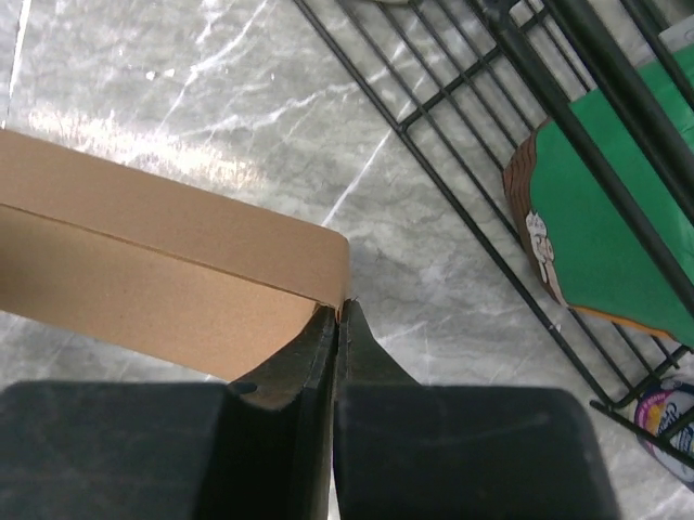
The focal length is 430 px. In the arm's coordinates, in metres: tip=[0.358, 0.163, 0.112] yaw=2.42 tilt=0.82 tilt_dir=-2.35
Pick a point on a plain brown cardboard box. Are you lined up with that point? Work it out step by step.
Plain brown cardboard box: at (155, 265)
Spot straight below the gripper: (336, 279)
Error right in the picture ~ -0.063 m
Error up in the picture ~ 0.016 m
Picture right, in the arm's axes = (cos(yaw), sin(yaw)) = (cos(2.42), sin(2.42)) = (-0.751, 0.661)
Picture up, in the arm's axes = (-sin(yaw), cos(yaw)) = (-0.661, -0.751)
Move = error right * picture right + error up * picture up = -0.063 * (-0.751, 0.661) + 0.016 * (-0.661, -0.751) = (0.037, -0.054) m
Target = tip + move = (0.358, 0.163) + (0.037, -0.054) = (0.395, 0.109) m
Length of the move = sqrt(0.037**2 + (-0.054)**2) = 0.065 m
Lined up (within 0.02 m)? 0.065 >= 0.02, so no
